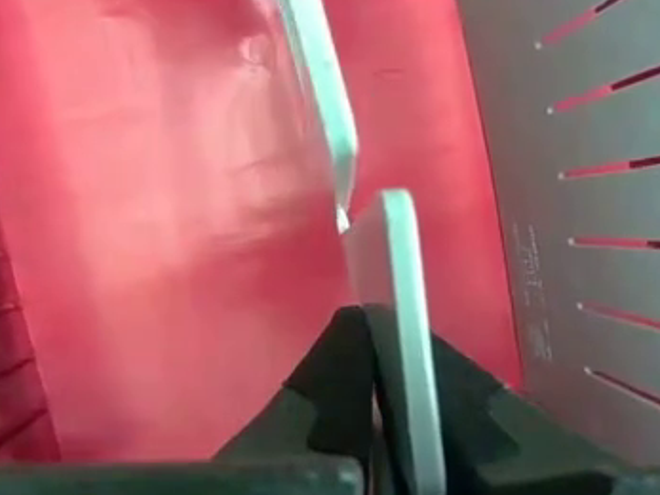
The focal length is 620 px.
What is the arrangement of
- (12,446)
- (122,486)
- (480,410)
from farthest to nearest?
(12,446), (480,410), (122,486)

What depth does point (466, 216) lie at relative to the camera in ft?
1.235

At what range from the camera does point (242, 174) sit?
36.3 cm

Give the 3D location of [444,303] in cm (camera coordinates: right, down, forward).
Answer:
(7.0, 3.4, 37.7)

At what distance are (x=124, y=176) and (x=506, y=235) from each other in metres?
0.233

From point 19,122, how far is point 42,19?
6.2 cm

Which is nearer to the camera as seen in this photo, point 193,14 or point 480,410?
point 480,410

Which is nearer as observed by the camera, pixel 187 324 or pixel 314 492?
pixel 314 492

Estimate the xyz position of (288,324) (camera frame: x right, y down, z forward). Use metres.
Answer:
(-0.025, 0.046, 0.369)

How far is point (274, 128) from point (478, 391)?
1.001 ft

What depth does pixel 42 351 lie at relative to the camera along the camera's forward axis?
0.366m

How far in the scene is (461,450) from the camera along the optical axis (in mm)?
62

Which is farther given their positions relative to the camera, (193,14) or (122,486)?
(193,14)

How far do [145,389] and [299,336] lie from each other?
9.8 centimetres

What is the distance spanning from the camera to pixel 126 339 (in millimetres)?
368

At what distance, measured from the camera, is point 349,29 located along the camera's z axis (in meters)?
0.361

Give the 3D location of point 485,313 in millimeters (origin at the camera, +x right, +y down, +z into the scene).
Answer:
(96, 40, 380)

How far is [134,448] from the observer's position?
1.206ft

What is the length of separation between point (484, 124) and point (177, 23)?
0.634ft

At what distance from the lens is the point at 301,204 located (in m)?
0.365

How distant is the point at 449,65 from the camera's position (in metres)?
0.371

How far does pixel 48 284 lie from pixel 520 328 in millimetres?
287

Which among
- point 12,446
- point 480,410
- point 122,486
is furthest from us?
point 12,446
